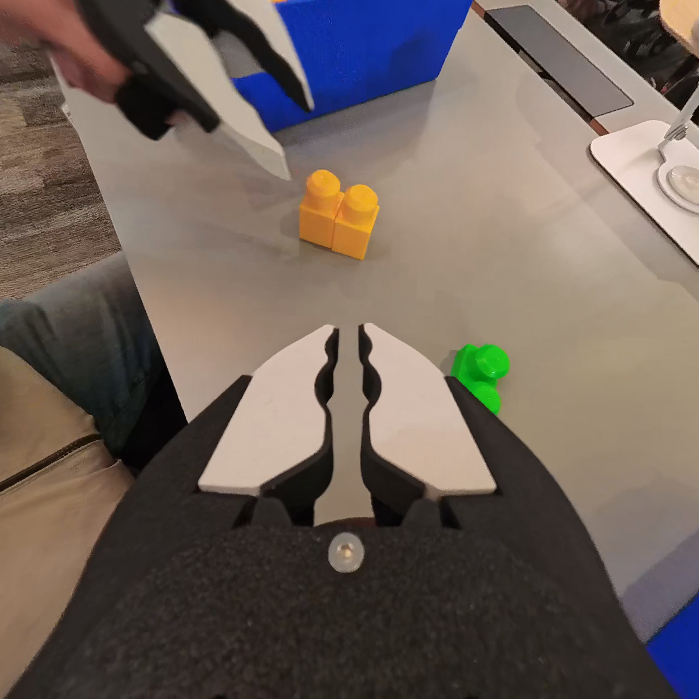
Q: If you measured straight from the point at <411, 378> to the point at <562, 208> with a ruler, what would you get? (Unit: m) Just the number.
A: 0.375
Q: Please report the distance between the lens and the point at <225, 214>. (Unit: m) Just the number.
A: 0.278
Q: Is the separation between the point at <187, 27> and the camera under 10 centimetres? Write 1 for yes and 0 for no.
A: 0
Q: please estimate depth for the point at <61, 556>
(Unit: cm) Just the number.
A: 22.4
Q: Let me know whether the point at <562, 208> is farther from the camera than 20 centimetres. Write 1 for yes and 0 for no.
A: 1
